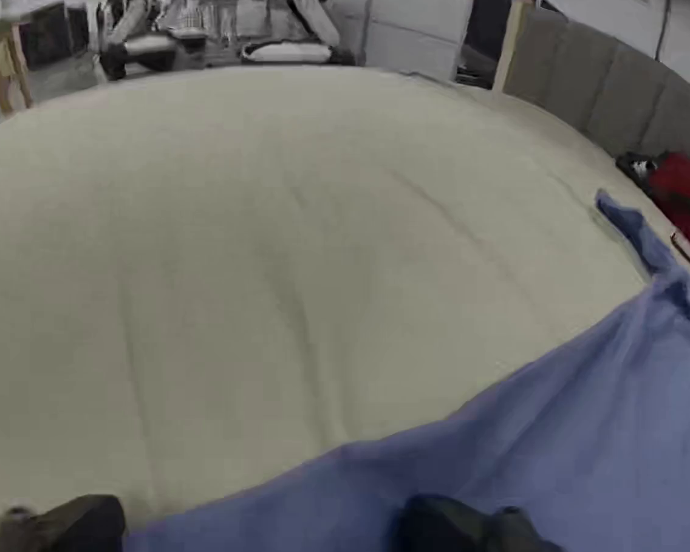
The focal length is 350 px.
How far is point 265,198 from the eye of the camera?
0.203m

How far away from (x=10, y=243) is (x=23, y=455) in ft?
0.493

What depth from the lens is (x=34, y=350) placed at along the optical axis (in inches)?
3.89

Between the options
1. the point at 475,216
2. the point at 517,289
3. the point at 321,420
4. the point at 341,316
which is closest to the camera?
the point at 321,420

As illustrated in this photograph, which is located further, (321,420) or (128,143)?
(128,143)

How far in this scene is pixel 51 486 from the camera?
6.5 cm

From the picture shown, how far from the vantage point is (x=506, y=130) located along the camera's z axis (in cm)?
51.9

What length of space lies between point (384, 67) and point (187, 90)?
2.878m

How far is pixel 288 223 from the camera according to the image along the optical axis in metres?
0.187

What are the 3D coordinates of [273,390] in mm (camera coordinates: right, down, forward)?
(-24, 39, 111)

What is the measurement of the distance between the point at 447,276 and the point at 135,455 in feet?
0.530

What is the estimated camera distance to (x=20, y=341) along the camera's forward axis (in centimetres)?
10.0

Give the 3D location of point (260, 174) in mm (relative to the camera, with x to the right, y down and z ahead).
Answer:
(-54, -71, 227)

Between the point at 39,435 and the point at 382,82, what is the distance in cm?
69.6

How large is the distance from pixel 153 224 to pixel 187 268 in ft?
0.151

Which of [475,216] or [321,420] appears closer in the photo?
[321,420]

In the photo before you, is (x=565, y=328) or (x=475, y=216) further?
(x=475, y=216)

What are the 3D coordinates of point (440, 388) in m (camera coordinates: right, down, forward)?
(0.038, 0.041, 0.126)

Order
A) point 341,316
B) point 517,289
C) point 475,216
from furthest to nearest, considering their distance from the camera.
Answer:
point 475,216, point 517,289, point 341,316

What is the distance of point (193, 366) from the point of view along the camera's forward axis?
0.365 feet

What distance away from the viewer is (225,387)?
108 millimetres

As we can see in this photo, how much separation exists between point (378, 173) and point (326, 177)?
0.142 feet

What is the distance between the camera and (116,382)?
3.91 inches
